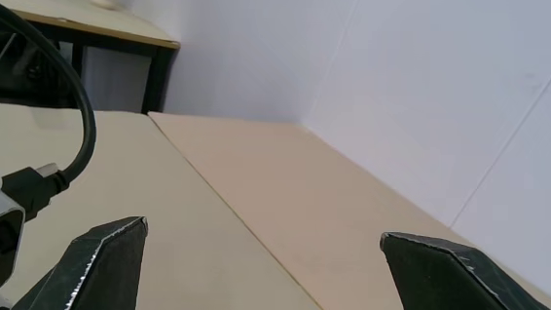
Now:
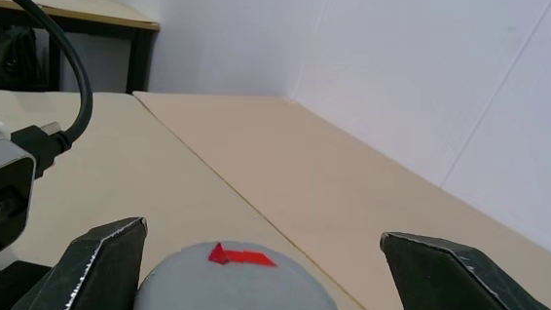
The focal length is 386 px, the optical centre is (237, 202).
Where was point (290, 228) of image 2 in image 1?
[293, 265]
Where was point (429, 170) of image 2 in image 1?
[439, 209]
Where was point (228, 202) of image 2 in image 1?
[232, 233]
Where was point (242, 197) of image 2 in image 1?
[247, 229]
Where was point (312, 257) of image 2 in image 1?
[313, 298]
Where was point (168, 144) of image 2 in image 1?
[177, 169]
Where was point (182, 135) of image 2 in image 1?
[192, 159]
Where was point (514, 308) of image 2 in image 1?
on the gripper
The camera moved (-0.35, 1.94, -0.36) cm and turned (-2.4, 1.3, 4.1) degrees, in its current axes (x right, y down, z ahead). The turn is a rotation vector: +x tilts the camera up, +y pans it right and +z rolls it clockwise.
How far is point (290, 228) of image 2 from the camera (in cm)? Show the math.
Match in image 1: (293, 265)
Lens distortion: small
Without the rotation = (293, 265) rotated by (2.4, -1.3, -4.1) degrees = (288, 245)
Disparity in y = 245 - 228 = 17 px
Pixels from centre = 245 - 202 = 43 px
Depth = (focal length * move down - pixels from centre * move ahead) / disparity = (386 * 1.94 - 43 * (-0.36)) / 17 = (748.84 - (-15.48)) / 17 = 764.32 / 17 = 45.0 cm
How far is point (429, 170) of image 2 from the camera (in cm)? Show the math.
Match in image 1: (439, 209)
Lens distortion: small
Without the rotation = (439, 209) rotated by (2.4, -1.3, -4.1) degrees = (428, 179)
Disparity in y = 179 - 170 = 9 px, too small to triangulate
Depth ~ 73.0 cm
